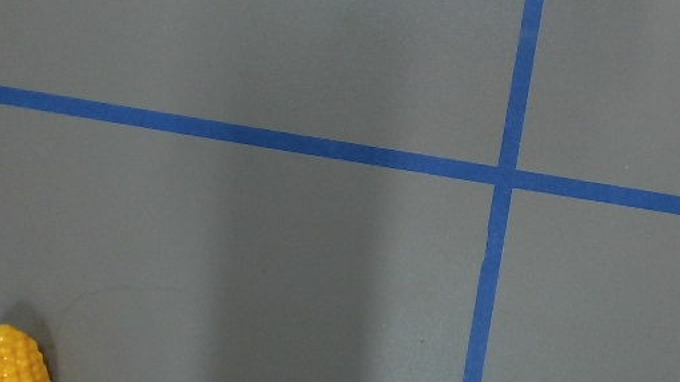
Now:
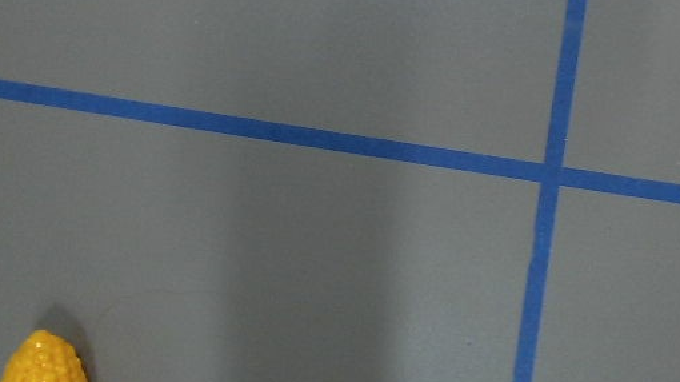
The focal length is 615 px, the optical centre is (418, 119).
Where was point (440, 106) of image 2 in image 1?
[400, 109]
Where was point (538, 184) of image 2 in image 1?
[492, 187]
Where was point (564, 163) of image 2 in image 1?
[518, 166]
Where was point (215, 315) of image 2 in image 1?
[176, 311]
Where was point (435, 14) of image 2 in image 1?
[396, 20]
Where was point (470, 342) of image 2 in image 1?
[425, 339]
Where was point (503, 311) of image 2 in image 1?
[457, 310]
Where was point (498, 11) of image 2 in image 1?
[456, 19]
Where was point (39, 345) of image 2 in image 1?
[1, 339]
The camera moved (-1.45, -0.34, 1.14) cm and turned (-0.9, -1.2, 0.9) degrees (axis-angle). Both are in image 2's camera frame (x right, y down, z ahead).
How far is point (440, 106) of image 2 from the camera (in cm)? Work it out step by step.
Same point in image 1: (400, 109)
Lens distortion: small
Corrected for the turn = (400, 109) rotated by (0.9, 1.2, -0.9) degrees = (413, 100)
Disparity in x = 413 - 440 = -27 px
Pixels from centre = 413 - 418 = -5 px
Depth = (focal length * move right - pixels from centre * move ahead) / disparity = (615 * (-1.45) - (-5) * 1.14) / (-27) = (-891.75 - (-5.7)) / (-27) = -886.05 / (-27) = 32.8 cm
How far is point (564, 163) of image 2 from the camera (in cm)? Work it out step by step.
Same point in image 1: (518, 166)
Lens distortion: small
Corrected for the turn = (518, 166) rotated by (0.9, 1.2, -0.9) degrees = (532, 155)
Disparity in x = 532 - 564 = -32 px
Pixels from centre = 532 - 418 = 114 px
Depth = (focal length * move right - pixels from centre * move ahead) / disparity = (615 * (-1.45) - 114 * 1.14) / (-32) = (-891.75 - 129.96) / (-32) = -1021.71 / (-32) = 31.9 cm
